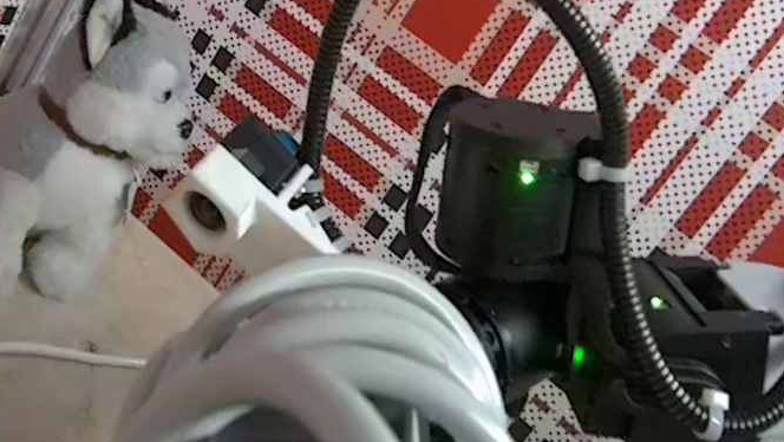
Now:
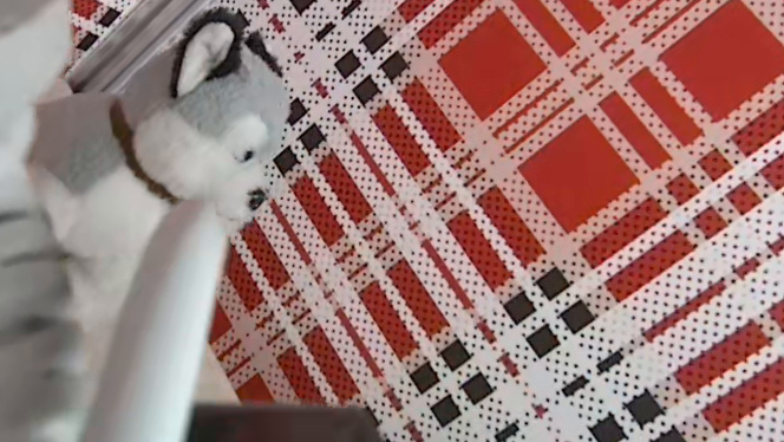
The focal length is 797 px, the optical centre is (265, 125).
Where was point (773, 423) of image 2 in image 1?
[652, 157]
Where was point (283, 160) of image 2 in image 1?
[204, 87]
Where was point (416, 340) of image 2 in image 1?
[360, 198]
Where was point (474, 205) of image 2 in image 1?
[374, 68]
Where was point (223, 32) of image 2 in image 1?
[113, 1]
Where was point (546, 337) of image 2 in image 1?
hidden
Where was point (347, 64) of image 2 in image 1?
out of view
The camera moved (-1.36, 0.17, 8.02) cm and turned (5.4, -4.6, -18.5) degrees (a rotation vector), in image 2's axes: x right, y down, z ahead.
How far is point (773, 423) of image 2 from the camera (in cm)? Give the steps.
Same point in image 1: (652, 157)
Lens distortion: small, but non-square pixels can throw off triangulation
Depth by eye ≈ 59.1 cm
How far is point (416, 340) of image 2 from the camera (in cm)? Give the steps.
Same point in image 1: (360, 198)
Lens distortion: small, but non-square pixels can throw off triangulation
Depth by eye ≈ 70.8 cm
